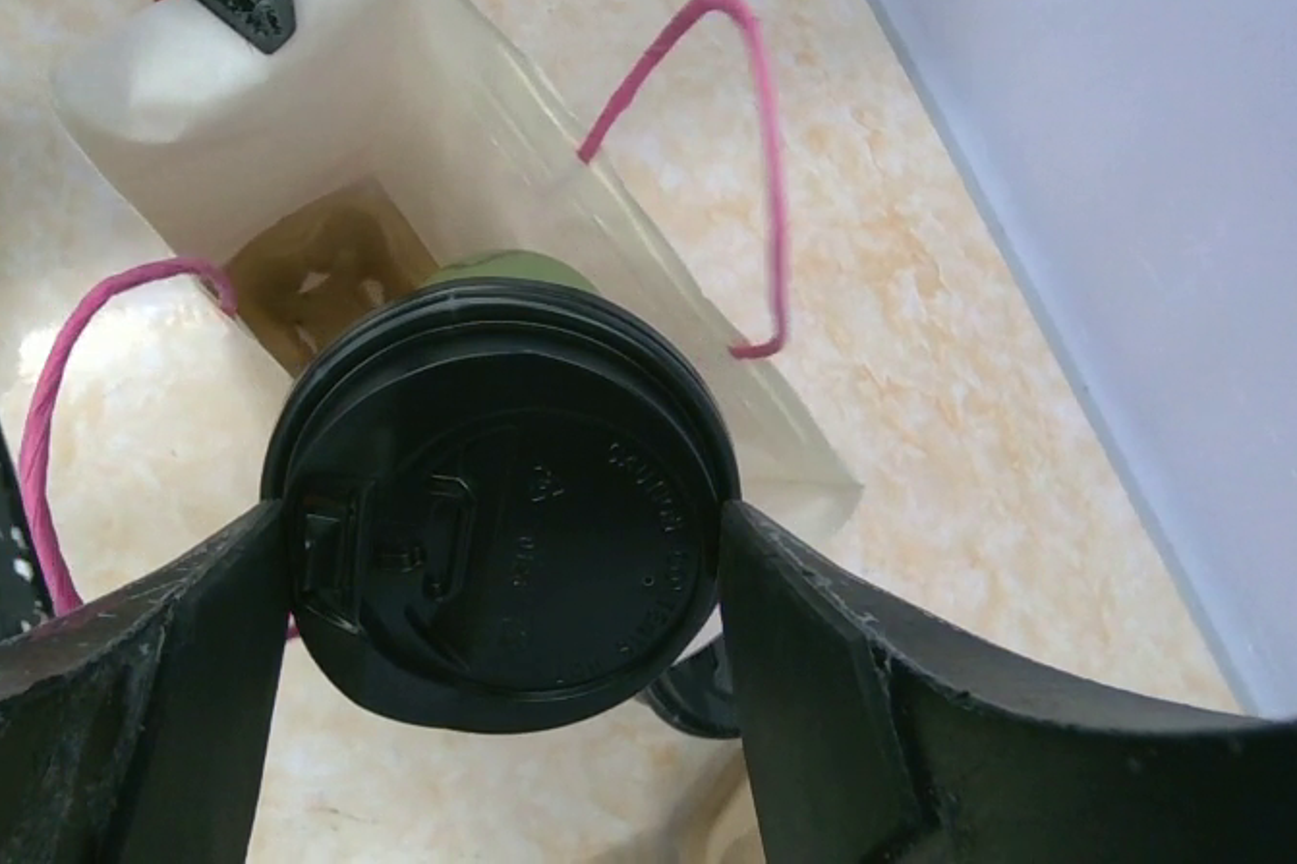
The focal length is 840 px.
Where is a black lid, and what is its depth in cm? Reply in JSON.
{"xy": [499, 468], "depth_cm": 13.8}
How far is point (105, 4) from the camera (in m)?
0.53
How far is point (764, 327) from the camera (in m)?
0.59
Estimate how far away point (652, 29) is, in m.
0.63
